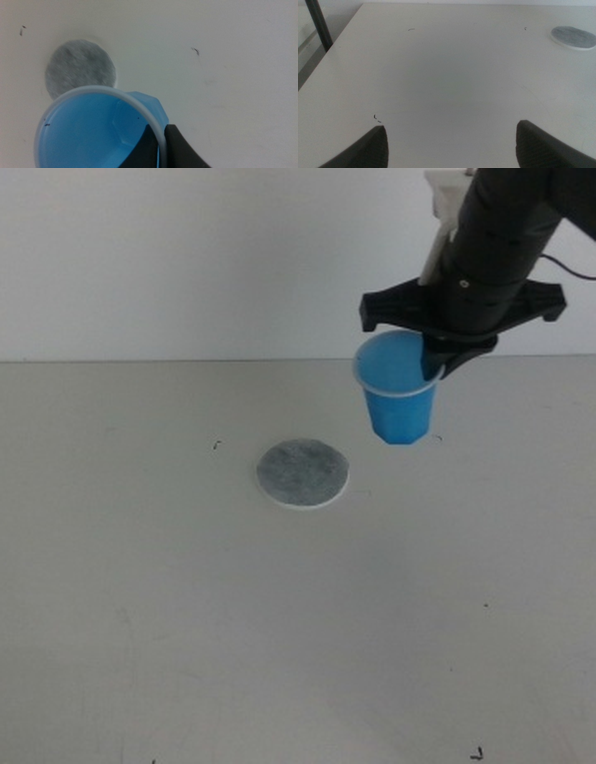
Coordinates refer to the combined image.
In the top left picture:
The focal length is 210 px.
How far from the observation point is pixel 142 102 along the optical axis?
0.806 feet

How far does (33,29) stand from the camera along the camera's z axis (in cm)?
26.0

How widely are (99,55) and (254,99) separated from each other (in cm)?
19.4

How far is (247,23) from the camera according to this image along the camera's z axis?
25.9 centimetres

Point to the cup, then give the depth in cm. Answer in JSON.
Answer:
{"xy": [88, 131], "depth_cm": 15.5}

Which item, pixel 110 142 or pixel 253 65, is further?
pixel 253 65

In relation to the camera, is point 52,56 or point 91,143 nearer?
point 91,143

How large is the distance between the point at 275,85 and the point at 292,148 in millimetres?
76

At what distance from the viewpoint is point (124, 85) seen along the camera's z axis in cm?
24.8

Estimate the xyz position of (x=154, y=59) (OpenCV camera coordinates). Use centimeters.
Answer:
(0.6, -2.9, 24.8)

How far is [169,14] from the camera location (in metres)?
0.244

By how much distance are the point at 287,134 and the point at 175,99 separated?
0.136 m

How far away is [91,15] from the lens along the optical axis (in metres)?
0.252

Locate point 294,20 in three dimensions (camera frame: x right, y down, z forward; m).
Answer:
(0.174, -0.076, 0.252)

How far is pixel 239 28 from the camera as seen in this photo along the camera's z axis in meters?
0.260

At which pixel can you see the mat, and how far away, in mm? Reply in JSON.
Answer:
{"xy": [79, 67], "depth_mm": 250}

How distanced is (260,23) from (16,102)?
31.5 cm

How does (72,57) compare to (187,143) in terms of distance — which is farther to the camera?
(72,57)

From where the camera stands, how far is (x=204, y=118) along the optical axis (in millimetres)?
261
